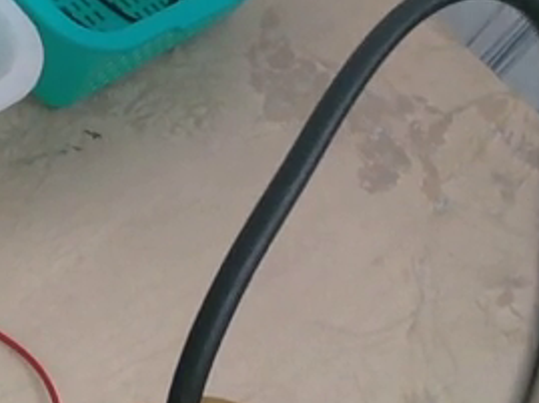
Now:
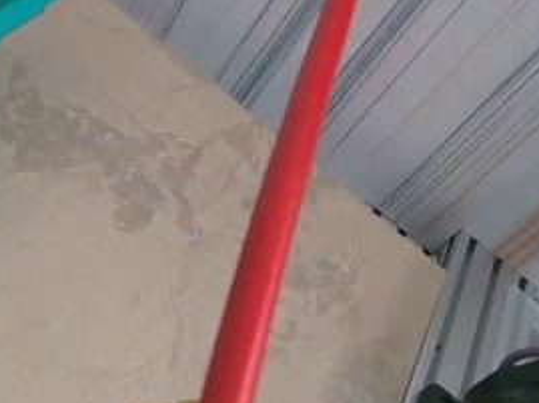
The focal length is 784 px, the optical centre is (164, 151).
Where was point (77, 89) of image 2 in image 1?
[327, 42]
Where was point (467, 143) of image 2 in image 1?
out of view
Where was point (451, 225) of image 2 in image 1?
out of view
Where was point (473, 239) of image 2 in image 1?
out of view
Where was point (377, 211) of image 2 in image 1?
out of view
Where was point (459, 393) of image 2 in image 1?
out of view
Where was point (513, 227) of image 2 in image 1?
out of view
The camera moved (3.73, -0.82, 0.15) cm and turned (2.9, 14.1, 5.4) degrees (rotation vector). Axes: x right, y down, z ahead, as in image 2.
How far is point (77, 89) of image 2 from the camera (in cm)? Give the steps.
Same point in image 1: (327, 42)
Lens distortion: small
With the camera's turn undone = (327, 42) rotated by (-2.9, -14.1, -5.4) degrees = (123, 79)
Shift in x = 123 - 77 = 46 px
Pixels from centre = 123 - 164 = -41 px
Depth = (focal length × move right - pixels from centre × move ahead) / shift = (784 × 3.73 - (-41) × 0.15) / 46 = (2924.32 - (-6.15)) / 46 = 2930.47 / 46 = 63.7 cm
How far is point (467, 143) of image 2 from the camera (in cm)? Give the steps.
Same point in image 1: out of view, so can't triangulate
Depth ≈ 72.0 cm
